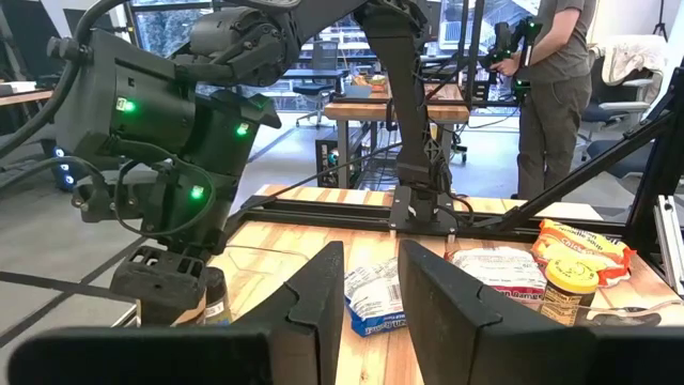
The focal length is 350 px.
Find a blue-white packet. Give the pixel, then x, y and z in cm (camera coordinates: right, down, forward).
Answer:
(372, 305), at (3.5, 13.7, 43.4)

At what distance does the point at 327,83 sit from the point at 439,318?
15.881 feet

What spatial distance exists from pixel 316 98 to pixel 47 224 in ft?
10.829

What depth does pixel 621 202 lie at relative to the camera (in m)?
2.457

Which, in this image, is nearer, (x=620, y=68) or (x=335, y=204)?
(x=335, y=204)

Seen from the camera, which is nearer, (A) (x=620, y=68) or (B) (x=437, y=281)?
(B) (x=437, y=281)

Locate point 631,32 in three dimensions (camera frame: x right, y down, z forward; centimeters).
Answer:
(288.5, -164.0, 344.4)

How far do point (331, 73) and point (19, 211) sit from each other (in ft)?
11.093

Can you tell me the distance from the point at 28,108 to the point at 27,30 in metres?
0.707

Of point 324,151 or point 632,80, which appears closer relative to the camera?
point 324,151

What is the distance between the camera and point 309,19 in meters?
0.317

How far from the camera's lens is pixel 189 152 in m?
0.268

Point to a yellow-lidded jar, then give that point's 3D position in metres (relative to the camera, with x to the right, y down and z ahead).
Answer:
(568, 289), at (0.239, 0.100, 0.366)

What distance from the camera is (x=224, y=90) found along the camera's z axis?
0.275 meters

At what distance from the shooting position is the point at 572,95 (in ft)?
5.446

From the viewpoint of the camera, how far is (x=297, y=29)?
1.007ft

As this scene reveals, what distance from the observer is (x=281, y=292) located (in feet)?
0.233

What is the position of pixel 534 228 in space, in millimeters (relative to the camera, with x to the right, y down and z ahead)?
(353, 60, 637)

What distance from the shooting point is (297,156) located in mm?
3799
